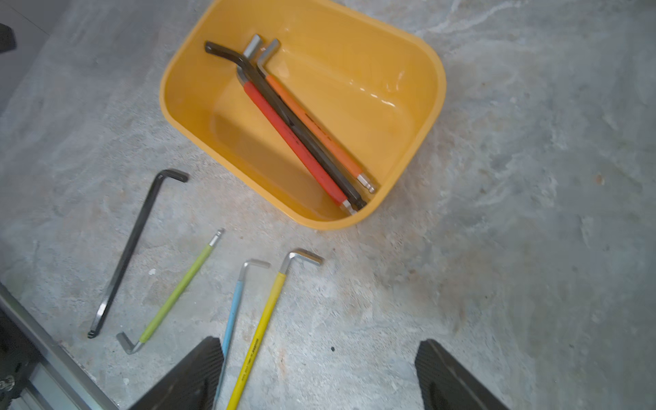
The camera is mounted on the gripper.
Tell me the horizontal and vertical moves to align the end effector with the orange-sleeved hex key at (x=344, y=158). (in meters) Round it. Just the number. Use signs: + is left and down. [-0.02, -0.03]
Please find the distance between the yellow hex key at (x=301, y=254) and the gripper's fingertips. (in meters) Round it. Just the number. 0.14
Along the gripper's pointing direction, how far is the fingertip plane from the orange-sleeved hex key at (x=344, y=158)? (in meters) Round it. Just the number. 0.17
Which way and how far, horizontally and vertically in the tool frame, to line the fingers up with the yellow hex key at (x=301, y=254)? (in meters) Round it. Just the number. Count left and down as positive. [0.02, 0.05]
